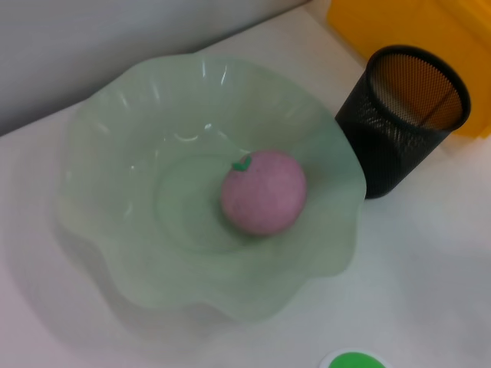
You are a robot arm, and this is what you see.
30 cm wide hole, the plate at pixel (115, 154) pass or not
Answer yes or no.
Yes
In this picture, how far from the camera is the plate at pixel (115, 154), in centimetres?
35.8 cm
